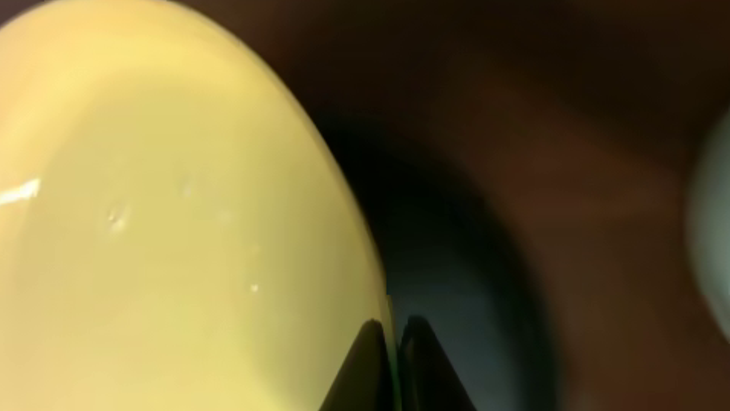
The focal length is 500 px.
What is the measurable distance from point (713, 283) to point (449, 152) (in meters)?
0.149

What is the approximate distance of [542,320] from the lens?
263mm

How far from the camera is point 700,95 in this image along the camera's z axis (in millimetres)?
248

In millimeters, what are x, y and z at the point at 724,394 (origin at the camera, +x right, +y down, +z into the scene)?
(174, 92, 237)

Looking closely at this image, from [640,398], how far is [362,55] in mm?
243

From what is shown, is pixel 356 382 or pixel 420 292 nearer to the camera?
pixel 356 382

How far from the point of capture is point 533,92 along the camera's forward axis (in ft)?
0.896

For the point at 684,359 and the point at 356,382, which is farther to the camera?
the point at 684,359

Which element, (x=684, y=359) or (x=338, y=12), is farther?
(x=338, y=12)

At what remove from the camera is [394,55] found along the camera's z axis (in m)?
0.299

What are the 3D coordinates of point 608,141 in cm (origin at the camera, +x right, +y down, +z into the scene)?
(13.1, -3.4, 26.0)

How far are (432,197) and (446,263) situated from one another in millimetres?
38

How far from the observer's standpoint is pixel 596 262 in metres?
0.258

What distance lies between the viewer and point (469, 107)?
0.283 metres

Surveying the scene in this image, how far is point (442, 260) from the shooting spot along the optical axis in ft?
0.922

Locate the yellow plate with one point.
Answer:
(129, 240)

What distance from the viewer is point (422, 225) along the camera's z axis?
286 millimetres

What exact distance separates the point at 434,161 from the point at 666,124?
124 millimetres
